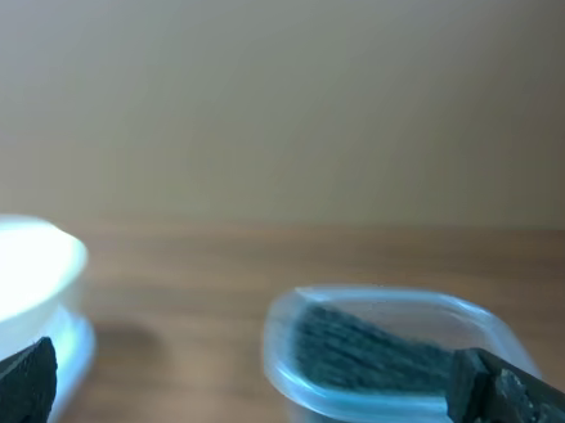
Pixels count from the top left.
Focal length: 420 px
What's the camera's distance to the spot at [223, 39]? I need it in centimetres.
54.7 centimeters

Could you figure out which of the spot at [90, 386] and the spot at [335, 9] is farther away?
the spot at [335, 9]

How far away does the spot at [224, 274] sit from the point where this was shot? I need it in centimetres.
51.1 centimeters

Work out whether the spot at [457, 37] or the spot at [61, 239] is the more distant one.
the spot at [457, 37]

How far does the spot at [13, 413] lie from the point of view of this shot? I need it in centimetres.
7.7 centimeters

